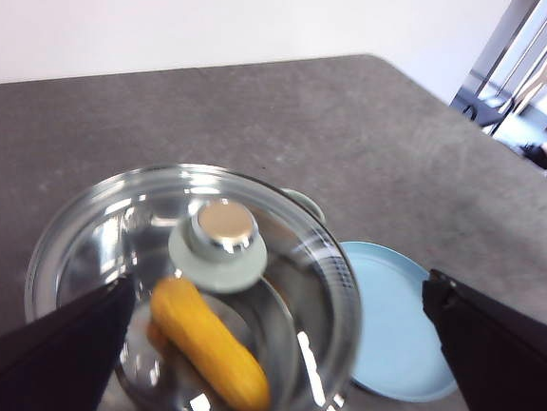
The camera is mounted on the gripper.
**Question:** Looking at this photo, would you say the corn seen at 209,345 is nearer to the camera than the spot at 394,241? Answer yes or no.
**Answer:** Yes.

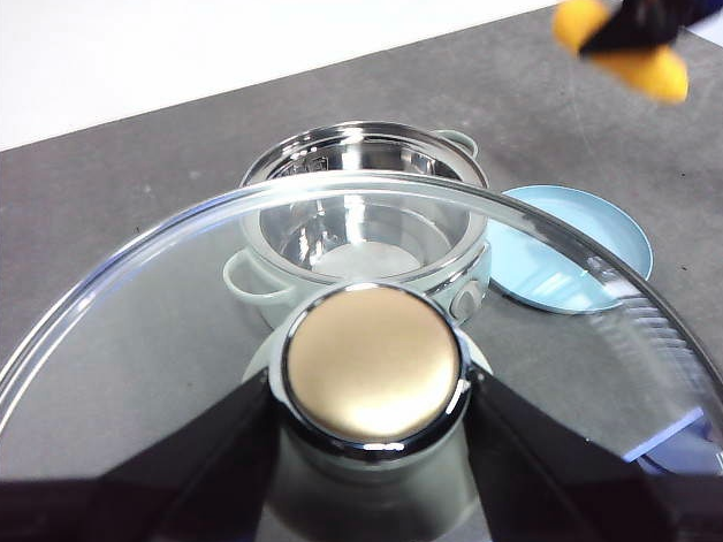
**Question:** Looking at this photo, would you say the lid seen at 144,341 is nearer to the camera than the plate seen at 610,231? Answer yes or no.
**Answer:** Yes.

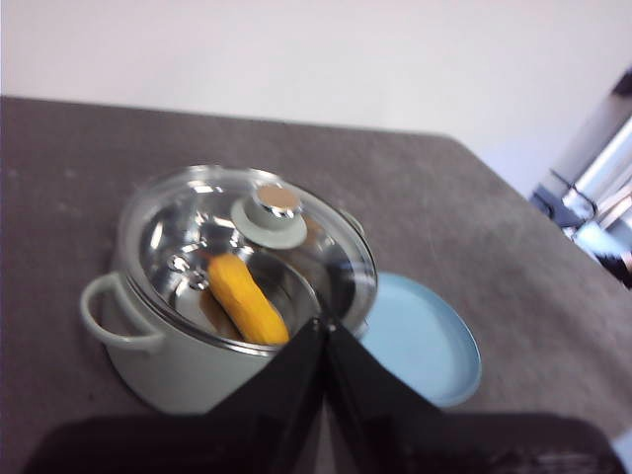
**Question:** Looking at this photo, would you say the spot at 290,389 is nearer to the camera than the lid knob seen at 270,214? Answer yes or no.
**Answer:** Yes.

